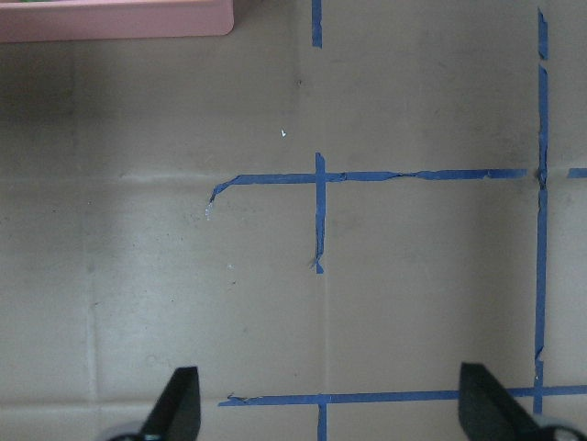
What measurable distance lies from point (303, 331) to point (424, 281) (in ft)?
0.466

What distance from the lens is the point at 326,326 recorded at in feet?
1.511

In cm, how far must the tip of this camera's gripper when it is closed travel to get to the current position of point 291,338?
31.0

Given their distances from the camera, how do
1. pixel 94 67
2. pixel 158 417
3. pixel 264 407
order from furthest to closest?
pixel 264 407, pixel 94 67, pixel 158 417

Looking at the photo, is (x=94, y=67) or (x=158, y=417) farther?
(x=94, y=67)

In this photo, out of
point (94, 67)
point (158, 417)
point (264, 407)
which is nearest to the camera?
point (158, 417)

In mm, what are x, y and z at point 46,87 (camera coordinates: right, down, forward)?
(-262, -134, 437)

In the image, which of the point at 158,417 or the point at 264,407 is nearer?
the point at 158,417

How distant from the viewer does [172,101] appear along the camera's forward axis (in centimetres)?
44.1

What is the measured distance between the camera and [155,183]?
0.446 m

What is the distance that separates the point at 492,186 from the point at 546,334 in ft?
0.578

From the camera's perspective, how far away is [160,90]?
17.32 inches

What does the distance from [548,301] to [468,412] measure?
395 mm

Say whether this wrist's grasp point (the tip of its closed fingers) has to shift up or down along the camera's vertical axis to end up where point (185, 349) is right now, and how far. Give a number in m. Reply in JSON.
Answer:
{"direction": "down", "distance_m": 0.083}

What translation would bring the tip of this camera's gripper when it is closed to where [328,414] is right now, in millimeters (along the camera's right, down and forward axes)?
(22, 157, 308)

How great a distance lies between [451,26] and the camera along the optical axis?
44.2 centimetres

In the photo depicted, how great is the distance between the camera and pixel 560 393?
1.547ft

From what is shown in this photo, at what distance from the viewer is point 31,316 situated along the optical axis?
1.484 ft

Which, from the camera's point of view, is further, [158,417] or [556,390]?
[556,390]

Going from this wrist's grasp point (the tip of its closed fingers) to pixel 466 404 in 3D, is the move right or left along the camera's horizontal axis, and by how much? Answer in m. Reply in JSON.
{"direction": "right", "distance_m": 0.044}

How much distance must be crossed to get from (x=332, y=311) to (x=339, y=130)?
19.4 centimetres

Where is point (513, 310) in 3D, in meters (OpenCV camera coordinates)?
(0.235, 0.102, 0.464)

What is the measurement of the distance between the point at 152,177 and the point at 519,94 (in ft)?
1.306

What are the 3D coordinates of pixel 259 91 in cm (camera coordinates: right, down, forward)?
(-4.2, -13.2, 44.3)

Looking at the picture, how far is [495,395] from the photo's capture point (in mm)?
121

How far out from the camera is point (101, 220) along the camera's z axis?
448mm

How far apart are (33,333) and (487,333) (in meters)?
0.493
